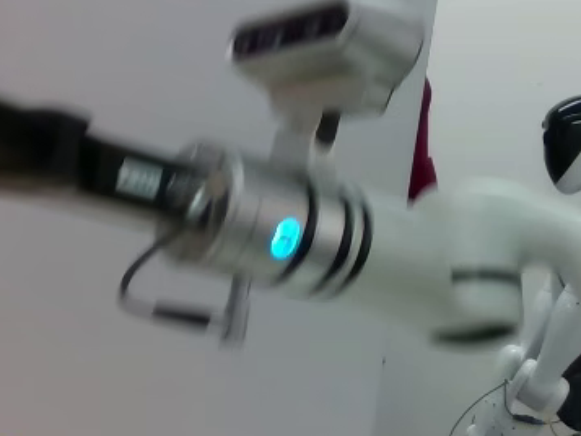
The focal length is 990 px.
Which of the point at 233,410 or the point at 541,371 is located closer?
the point at 233,410

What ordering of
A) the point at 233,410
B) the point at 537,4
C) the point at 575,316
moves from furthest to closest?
the point at 537,4, the point at 575,316, the point at 233,410

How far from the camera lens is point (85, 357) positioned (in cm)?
88.6

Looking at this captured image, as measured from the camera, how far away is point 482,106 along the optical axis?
8.322 feet

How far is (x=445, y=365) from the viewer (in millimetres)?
2486

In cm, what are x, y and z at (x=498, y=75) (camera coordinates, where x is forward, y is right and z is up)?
(254.3, 53.1, 36.3)

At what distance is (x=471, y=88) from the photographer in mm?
2543

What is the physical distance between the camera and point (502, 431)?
1.891m

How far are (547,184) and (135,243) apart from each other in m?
1.817

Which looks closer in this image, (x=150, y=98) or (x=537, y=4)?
(x=150, y=98)

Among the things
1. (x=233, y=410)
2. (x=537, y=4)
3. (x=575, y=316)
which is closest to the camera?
(x=233, y=410)

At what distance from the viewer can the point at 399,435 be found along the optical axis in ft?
8.161

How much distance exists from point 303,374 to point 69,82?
0.338m

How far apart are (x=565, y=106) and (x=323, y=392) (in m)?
1.457

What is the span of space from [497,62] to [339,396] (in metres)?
1.840

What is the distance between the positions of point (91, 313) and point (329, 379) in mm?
221

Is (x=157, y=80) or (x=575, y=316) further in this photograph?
(x=575, y=316)

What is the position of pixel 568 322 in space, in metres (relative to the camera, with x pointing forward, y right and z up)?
(1.831, 0.515, -0.195)

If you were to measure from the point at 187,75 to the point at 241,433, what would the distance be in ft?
1.058

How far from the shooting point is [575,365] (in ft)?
6.418

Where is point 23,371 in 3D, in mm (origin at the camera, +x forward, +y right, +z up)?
(890, -239, -138)

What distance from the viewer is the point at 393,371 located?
8.189ft

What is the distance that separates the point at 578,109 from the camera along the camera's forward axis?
6.966ft
